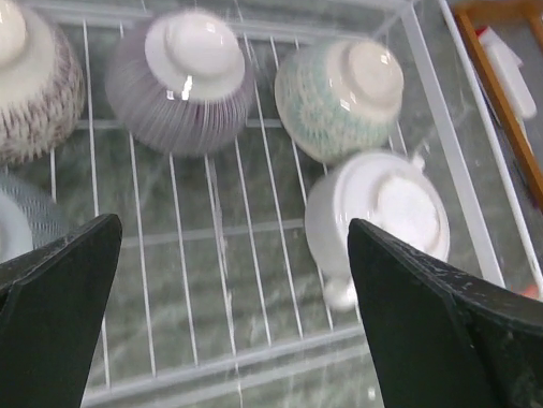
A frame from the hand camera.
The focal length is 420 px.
- If each half of the frame held a separate inventory, which half's inventory, left or right, would contain the maroon-patterned bowl seen at (179,84)?
- left
- Hit the maroon-patterned bowl seen at (179,84) from its right side, as seen in the image: would it move toward the picture's middle?
- no
